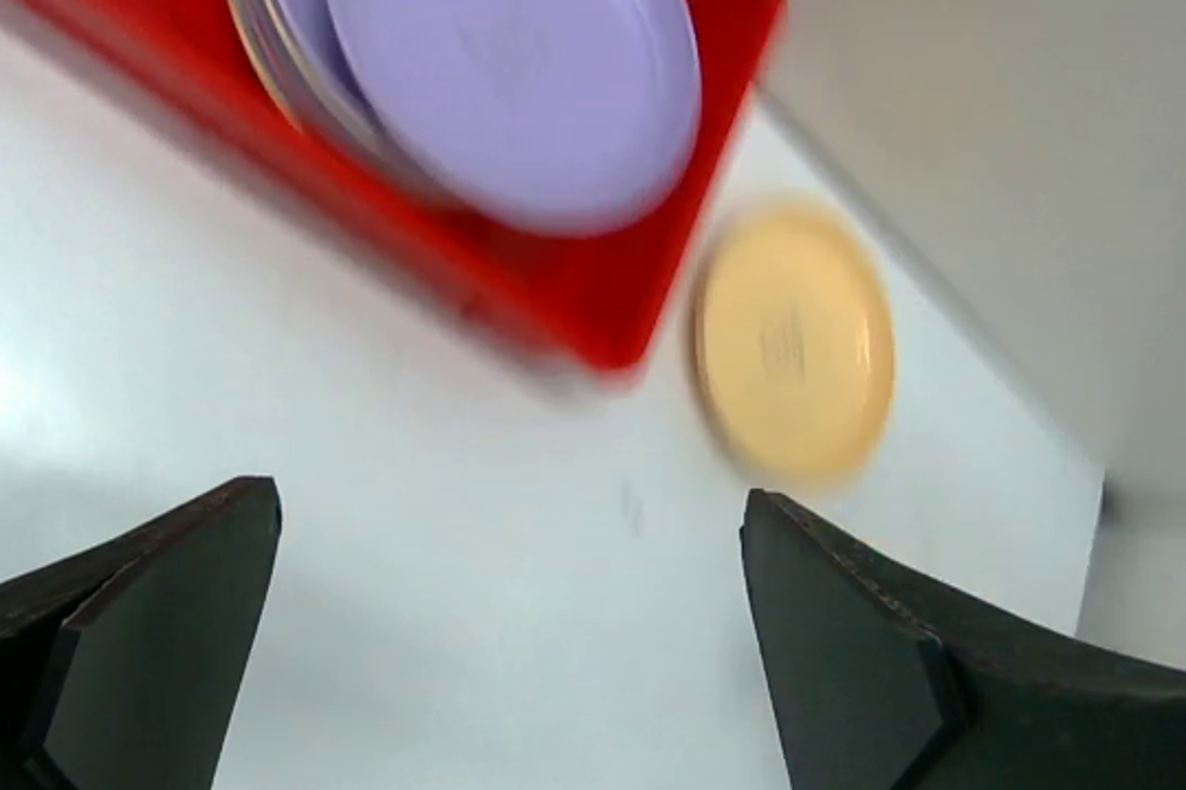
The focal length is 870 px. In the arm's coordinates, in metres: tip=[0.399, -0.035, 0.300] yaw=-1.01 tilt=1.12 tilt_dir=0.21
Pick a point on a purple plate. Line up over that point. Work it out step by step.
Purple plate: pixel (507, 47)
Spot straight below the gripper: (154, 507)
Gap right in the image ≈ 0.142 m
Gap up in the image ≈ 0.236 m
Image right, in the arm's axes = (cos(yaw), sin(yaw)) = (cos(-1.01), sin(-1.01)) = (0.532, -0.847)
Image up, in the arm's axes = (-sin(yaw), cos(yaw)) = (0.847, 0.532)
Move = gap right × image right + gap up × image up = 0.142 × (0.532, -0.847) + 0.236 × (0.847, 0.532) = (0.275, 0.005) m
Goal = tip + move = (0.399, -0.035) + (0.275, 0.005) = (0.674, -0.030) m
Length of the move = √(0.275² + 0.005²) = 0.275 m
Lined up already (within 0.02 m)? 0.275 ≥ 0.02, so no
